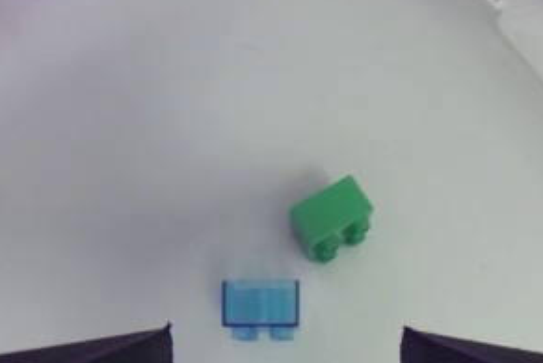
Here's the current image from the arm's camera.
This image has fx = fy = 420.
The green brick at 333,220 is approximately 3.5 cm in width.
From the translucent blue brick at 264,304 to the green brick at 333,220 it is 4.5 cm.
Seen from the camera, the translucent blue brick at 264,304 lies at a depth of 17.0 cm.
